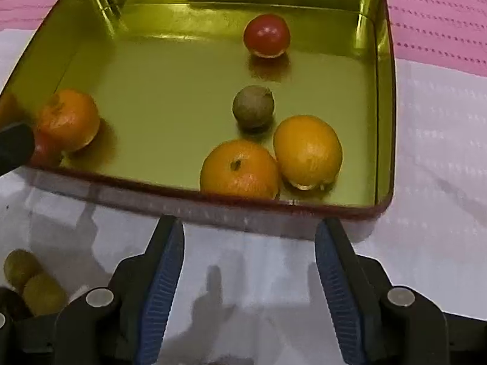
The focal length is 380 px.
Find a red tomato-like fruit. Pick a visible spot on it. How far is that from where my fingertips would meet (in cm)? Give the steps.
Where the fingertips would meet: at (251, 233), depth ≈ 12.9 cm
Red tomato-like fruit: at (266, 34), depth ≈ 23.8 cm
Ahead = object depth − fingertip depth = 23.8 − 12.9 = 10.9 cm
Right of the fingertips ≈ 1.0 cm
Down from the fingertips ≈ -9.9 cm
Total distance = √(ahead² + right² + down²) = √(10.9² + 1.0² + (-9.9)²) = 14.8 cm
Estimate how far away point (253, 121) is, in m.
0.217
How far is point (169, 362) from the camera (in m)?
0.165
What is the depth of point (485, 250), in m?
0.176
